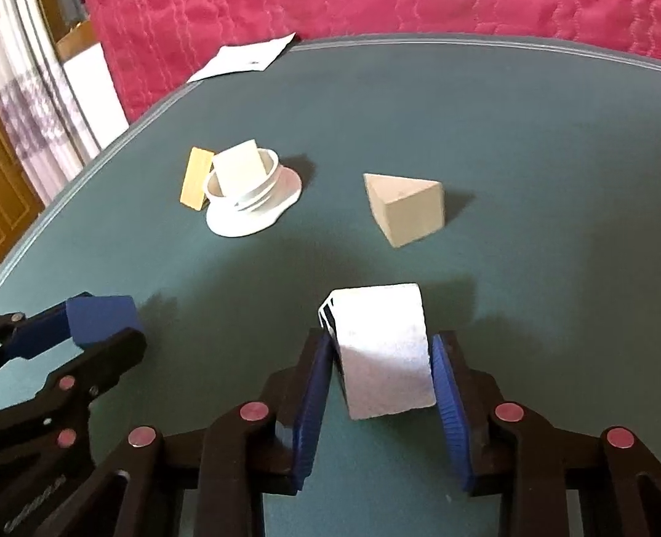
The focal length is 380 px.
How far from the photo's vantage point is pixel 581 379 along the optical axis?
117 mm

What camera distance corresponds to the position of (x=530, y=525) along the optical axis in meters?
0.045

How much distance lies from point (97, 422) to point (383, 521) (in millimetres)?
148

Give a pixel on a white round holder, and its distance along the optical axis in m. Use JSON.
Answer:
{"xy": [255, 200], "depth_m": 0.213}

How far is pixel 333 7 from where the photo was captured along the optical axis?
42.3 centimetres

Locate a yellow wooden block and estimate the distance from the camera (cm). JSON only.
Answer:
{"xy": [195, 176], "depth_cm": 25.1}

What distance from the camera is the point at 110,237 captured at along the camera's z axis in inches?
10.44

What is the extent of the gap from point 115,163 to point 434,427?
40.7 centimetres

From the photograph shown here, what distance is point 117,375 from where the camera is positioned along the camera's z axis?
141 millimetres

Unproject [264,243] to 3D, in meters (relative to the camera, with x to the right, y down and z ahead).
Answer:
(-0.037, -0.014, 0.212)

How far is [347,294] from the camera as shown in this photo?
4.73 inches

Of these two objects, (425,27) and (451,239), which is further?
(425,27)

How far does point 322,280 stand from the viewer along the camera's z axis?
18.4 centimetres

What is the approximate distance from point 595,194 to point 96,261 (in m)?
0.337

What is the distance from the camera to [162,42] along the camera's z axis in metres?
0.580

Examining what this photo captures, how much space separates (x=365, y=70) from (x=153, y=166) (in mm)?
230

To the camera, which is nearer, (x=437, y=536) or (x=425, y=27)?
(x=437, y=536)

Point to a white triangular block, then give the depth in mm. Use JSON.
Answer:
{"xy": [384, 357], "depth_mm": 116}

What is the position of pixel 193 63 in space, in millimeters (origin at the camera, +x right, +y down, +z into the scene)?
(-261, -362, 587)

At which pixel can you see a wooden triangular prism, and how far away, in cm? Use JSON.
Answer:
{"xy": [406, 209], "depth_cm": 16.8}

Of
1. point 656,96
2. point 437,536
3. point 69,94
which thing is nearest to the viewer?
point 437,536
